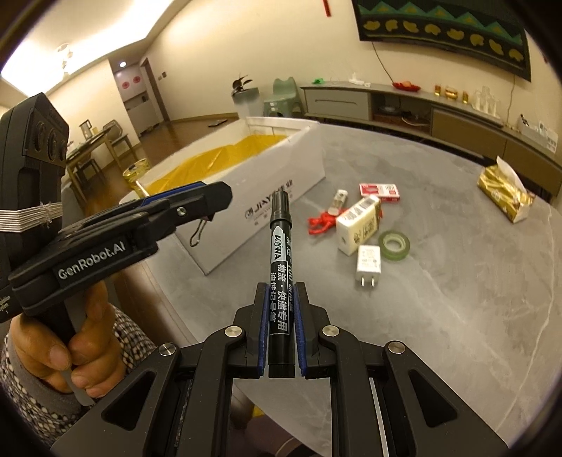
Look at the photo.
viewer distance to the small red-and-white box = 33 centimeters.
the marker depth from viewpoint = 9 centimeters.
